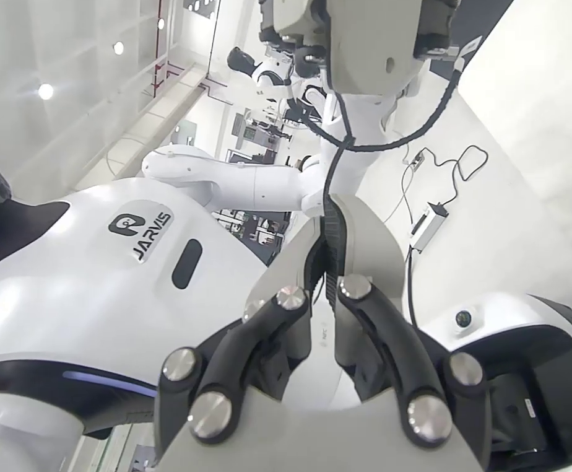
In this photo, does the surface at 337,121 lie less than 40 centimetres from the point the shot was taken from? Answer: yes
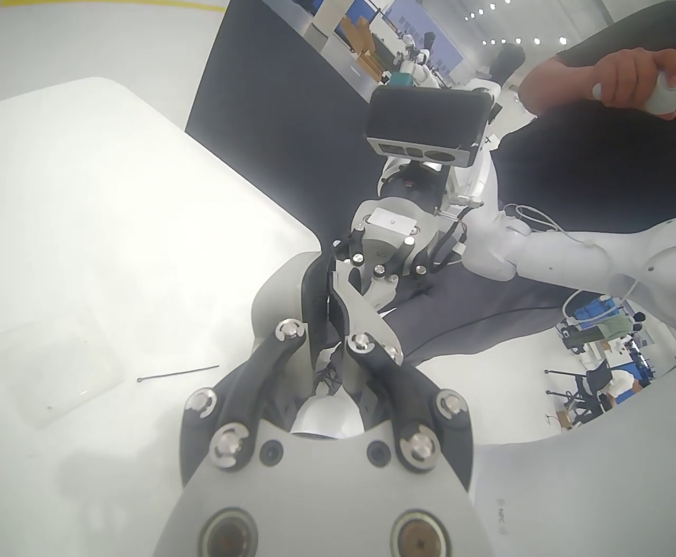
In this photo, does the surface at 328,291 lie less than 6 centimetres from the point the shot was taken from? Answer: no
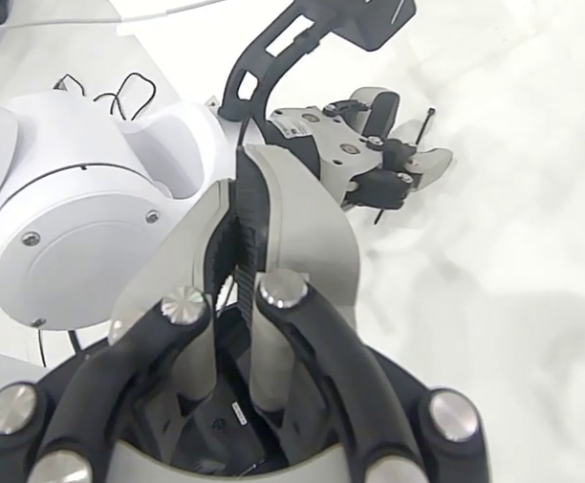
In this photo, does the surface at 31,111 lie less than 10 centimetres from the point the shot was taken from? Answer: no
